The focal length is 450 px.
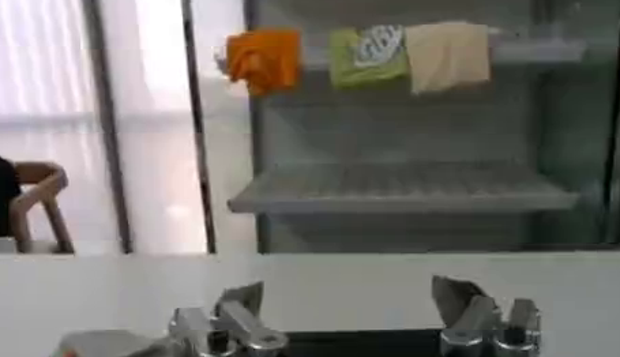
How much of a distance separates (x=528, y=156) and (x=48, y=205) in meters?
1.649

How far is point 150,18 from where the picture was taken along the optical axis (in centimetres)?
180.8

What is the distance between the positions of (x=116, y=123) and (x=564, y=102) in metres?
1.671

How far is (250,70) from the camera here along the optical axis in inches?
44.62

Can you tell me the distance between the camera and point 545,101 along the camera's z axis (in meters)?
1.356

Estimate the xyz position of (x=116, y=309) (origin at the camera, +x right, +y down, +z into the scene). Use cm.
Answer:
(-22.1, 15.1, 52.6)

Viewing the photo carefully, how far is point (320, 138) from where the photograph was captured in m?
1.542

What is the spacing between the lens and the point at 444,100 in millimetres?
1442

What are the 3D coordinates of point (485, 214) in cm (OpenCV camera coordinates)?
(58.9, 12.1, 146.6)

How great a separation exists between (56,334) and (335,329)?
0.957ft

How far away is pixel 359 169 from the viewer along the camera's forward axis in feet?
4.796

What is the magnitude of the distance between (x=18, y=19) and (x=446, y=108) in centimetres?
175.4

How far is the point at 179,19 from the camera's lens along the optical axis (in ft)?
5.850

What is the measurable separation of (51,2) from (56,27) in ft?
0.324

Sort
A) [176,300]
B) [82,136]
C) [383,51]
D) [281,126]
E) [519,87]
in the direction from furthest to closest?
[82,136]
[281,126]
[519,87]
[383,51]
[176,300]

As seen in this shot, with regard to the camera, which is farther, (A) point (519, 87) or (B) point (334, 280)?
(A) point (519, 87)

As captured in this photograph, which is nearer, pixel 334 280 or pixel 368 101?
pixel 334 280

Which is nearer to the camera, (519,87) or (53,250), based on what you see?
(519,87)

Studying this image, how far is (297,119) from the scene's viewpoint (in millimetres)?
1542

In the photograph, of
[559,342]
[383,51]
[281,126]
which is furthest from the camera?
[281,126]

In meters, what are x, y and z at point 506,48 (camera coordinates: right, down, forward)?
(0.472, -0.311, 1.060)

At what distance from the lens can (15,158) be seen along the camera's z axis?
208.2cm

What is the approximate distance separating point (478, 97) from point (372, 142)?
37.0 cm
